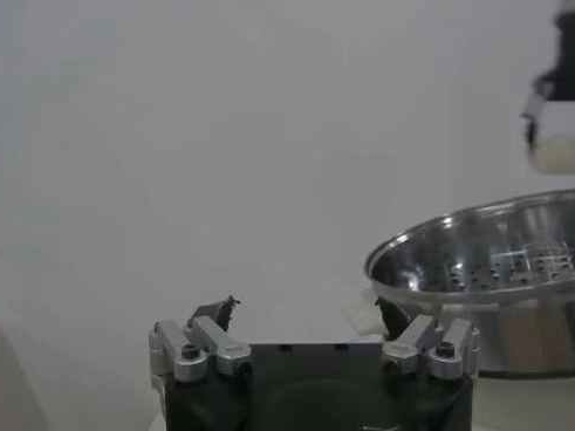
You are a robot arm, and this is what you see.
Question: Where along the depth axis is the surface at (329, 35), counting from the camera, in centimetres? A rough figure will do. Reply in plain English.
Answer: From where the picture was taken, the surface at (329, 35) is about 64 cm away.

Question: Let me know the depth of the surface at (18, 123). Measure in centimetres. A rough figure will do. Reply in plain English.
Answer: The distance between the lens and the surface at (18, 123) is 63 cm.

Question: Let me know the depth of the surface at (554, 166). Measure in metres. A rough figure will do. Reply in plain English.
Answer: Along the camera's viewing axis, the surface at (554, 166) is 0.53 m out.

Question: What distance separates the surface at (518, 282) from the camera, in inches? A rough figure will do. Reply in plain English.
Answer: The depth of the surface at (518, 282) is 17 in.

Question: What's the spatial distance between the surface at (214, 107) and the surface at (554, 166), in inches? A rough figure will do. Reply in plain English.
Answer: The estimated distance from the surface at (554, 166) to the surface at (214, 107) is 20 in.

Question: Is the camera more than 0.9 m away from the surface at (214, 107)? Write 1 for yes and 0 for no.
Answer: 0

